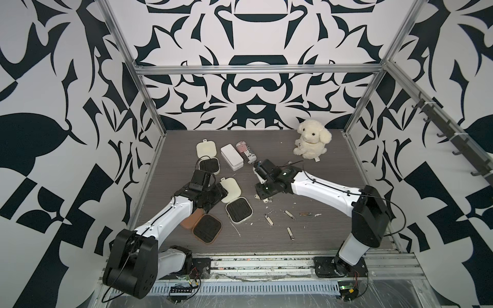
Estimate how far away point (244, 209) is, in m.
0.90
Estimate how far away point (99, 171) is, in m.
0.76
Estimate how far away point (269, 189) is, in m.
0.72
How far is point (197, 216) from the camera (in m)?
0.87
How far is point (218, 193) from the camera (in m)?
0.78
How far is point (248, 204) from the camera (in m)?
0.91
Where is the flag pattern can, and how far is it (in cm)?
(250, 156), 106.2 cm
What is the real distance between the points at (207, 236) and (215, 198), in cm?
18.2
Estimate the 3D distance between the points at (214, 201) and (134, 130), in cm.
57.1
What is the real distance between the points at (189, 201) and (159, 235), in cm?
14.5
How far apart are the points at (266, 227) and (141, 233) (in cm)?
55.8
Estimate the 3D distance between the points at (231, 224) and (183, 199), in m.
0.35
